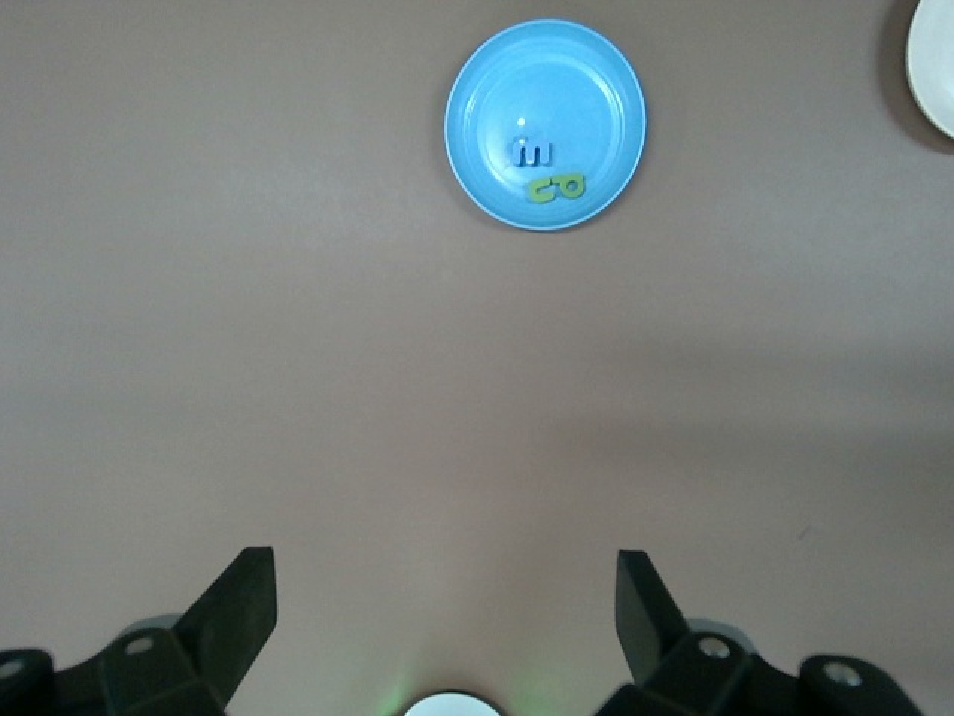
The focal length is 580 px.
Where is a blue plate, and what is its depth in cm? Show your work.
Pixel: (546, 124)
Opposite edges: (444, 125), (647, 125)
Span in pixels = 647 − 444 = 203 px
True span ≈ 20.1 cm
Distance = focal length × true span ÷ span in pixels = 580 × 20.1 ÷ 203 = 57.4 cm
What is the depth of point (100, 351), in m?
0.666
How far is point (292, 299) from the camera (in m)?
0.641
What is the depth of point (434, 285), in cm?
62.9
